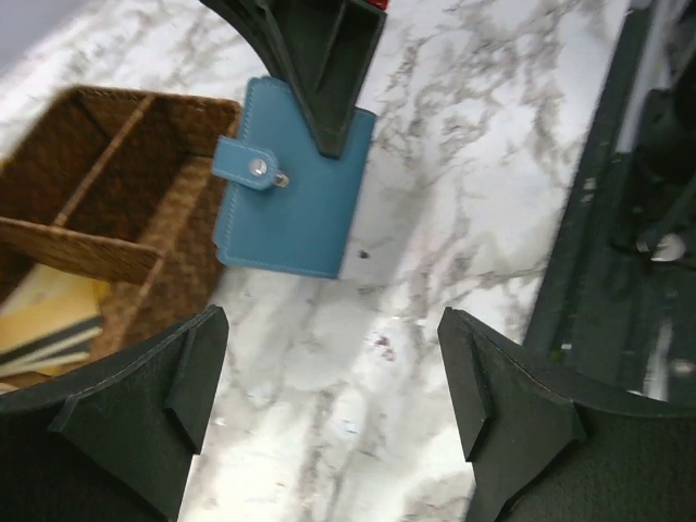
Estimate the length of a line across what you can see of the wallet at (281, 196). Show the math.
Physical size ~ 9.1 cm
Endpoints: (264, 269), (301, 112)
Size in pixels = sqrt((301 - 264)**2 + (269 - 112)**2) = 161 px
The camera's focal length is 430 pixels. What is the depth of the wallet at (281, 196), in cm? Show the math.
Depth = focal length * physical size / size in pixels = 430 * 9.1 / 161 = 24.3 cm
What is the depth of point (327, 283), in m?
0.354
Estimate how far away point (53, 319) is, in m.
0.356
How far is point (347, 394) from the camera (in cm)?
30.8
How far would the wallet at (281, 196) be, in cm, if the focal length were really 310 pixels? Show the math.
Depth = focal length * physical size / size in pixels = 310 * 9.1 / 161 = 17.5 cm
